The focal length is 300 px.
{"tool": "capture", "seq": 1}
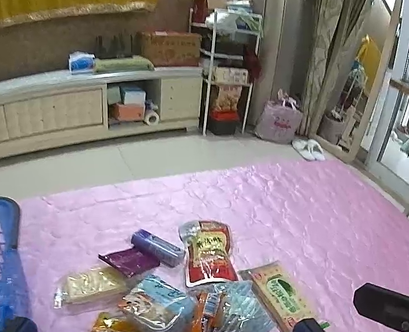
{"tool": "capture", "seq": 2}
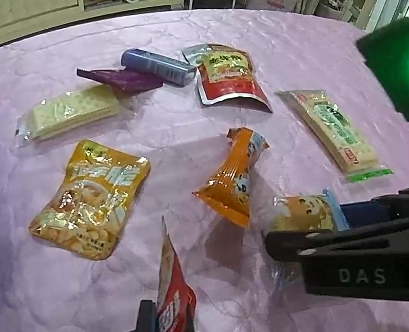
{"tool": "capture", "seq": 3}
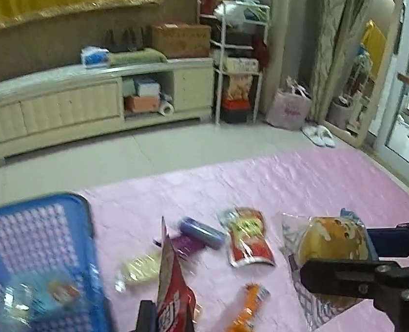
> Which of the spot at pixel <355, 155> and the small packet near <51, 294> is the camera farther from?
The spot at pixel <355, 155>.
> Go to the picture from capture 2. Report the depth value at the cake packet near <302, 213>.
7.3 inches.
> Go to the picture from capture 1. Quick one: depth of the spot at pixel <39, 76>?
59.4 inches.
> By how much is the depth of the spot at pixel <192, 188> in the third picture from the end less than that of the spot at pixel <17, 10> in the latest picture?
28.8 inches.
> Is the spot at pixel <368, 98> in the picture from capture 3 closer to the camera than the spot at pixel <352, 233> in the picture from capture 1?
No.
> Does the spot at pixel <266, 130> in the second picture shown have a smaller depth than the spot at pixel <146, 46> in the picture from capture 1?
Yes.
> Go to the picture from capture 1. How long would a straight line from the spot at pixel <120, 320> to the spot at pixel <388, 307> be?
11.6 inches.
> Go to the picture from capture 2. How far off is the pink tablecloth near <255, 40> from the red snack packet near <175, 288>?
16.3 inches.
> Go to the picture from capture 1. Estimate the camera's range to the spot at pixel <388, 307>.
4.6 inches.
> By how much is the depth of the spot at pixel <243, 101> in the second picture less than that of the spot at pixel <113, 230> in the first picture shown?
6.0 inches.
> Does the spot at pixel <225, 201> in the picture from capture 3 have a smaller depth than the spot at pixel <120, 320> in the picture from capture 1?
No.
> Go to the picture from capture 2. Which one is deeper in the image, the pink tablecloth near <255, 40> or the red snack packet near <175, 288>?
The pink tablecloth.
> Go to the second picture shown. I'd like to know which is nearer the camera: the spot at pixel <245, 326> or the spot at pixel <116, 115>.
The spot at pixel <245, 326>.
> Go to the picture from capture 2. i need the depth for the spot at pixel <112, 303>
6.0 inches.
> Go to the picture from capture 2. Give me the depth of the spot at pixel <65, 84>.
11.4 inches.
